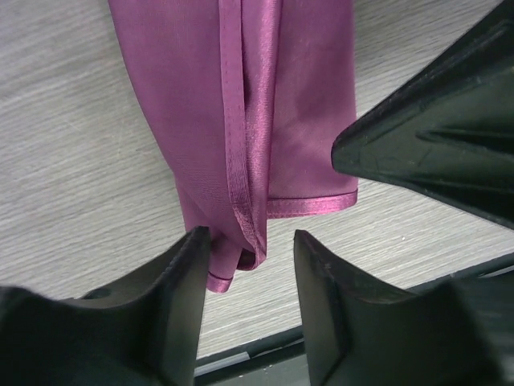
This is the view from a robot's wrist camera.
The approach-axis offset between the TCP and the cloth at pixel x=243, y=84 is 0.030 m.
